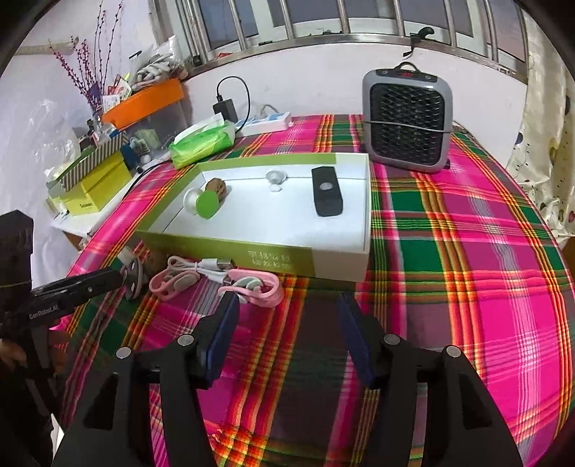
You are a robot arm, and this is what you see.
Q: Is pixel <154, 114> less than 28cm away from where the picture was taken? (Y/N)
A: N
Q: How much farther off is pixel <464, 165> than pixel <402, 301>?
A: ~10.9cm
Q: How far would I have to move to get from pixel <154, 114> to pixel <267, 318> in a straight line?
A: ~63.2cm
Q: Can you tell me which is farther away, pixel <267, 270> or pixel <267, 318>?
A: pixel <267, 270>
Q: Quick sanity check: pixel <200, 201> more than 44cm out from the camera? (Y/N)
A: N
